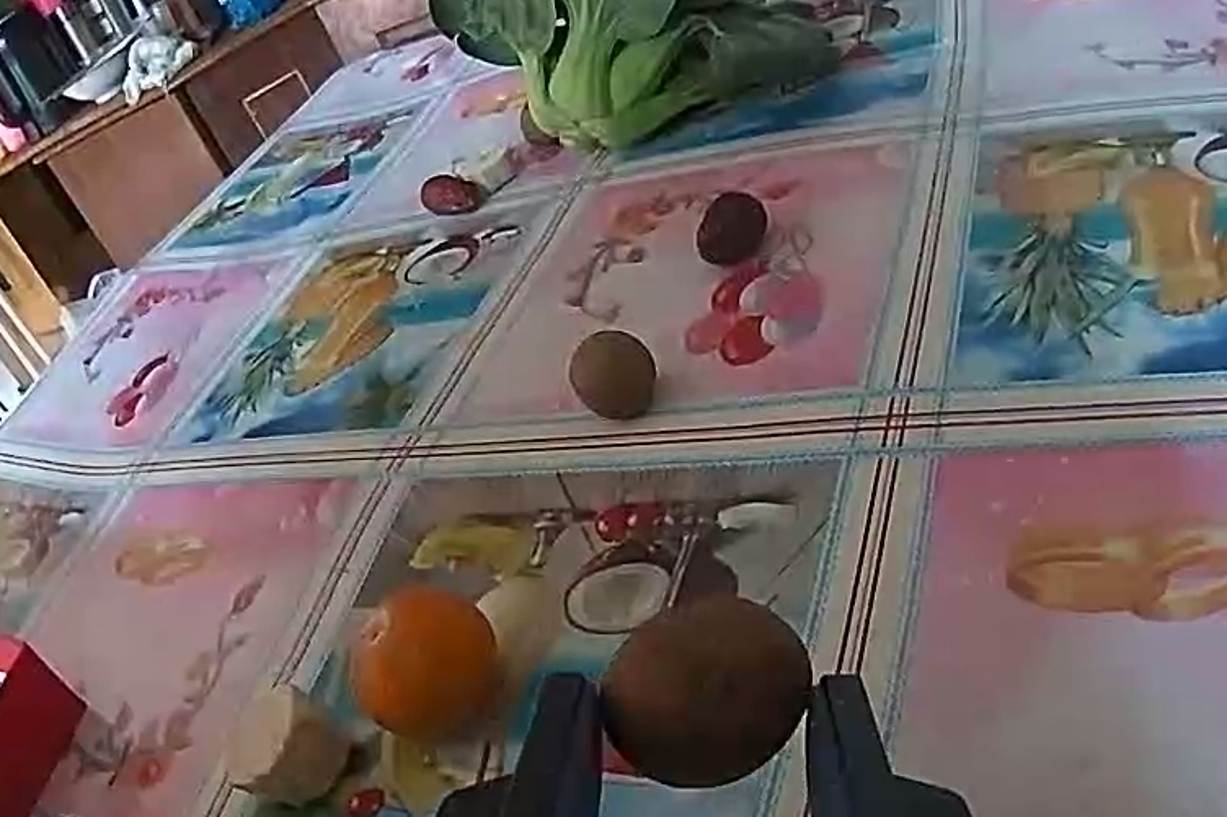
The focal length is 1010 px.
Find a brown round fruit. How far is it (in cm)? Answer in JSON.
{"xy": [708, 682], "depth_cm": 11.5}
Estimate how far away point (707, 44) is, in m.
0.34
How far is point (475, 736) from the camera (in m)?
0.20
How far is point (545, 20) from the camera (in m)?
0.36
